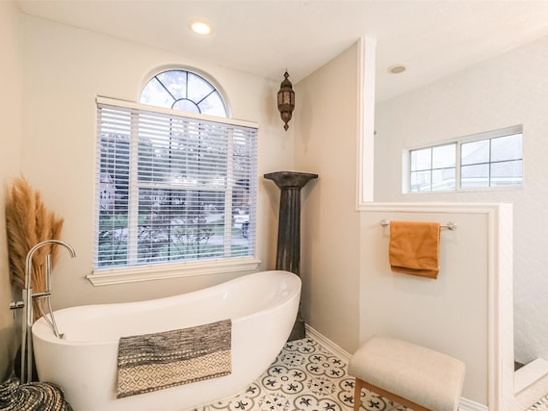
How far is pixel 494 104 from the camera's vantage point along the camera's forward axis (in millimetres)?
2317

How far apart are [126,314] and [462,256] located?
2207 mm

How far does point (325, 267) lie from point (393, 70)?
6.62 feet

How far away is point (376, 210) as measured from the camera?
2002 millimetres

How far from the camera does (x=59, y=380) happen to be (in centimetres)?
134

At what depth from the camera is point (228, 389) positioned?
5.51 feet

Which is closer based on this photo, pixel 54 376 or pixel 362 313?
pixel 54 376

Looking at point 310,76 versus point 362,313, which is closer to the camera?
point 362,313

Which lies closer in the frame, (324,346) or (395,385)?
(395,385)

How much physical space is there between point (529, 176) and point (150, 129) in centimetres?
311

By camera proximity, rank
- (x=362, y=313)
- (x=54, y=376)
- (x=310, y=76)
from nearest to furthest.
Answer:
1. (x=54, y=376)
2. (x=362, y=313)
3. (x=310, y=76)

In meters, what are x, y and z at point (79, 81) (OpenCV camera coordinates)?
(-1.47, -0.94, 2.06)

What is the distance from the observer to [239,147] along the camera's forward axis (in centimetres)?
268

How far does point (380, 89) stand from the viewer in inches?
119

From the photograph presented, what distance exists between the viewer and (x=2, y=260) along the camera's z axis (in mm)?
1634

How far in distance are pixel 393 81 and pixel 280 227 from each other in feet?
6.46

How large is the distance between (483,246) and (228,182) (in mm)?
2043

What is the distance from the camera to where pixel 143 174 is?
7.52 feet

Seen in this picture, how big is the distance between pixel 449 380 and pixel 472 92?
2452 millimetres

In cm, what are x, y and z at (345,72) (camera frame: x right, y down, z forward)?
(61, -113, 226)

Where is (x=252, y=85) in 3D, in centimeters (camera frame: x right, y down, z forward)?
(-21, -122, 272)

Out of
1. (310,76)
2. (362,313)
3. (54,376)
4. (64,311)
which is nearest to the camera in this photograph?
(54,376)

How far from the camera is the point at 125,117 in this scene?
222cm
